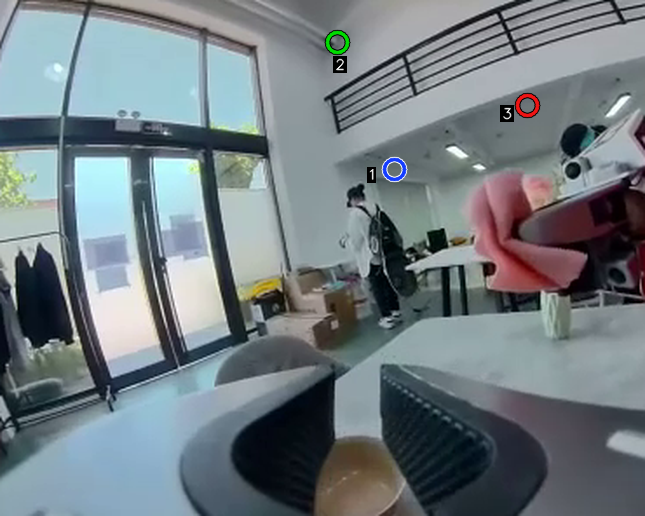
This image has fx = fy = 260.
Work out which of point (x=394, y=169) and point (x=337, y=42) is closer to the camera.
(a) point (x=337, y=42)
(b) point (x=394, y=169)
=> a
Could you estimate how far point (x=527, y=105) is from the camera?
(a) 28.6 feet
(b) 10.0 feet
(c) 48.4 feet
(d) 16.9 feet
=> b
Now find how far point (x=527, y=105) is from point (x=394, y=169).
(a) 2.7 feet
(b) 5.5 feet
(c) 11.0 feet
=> c
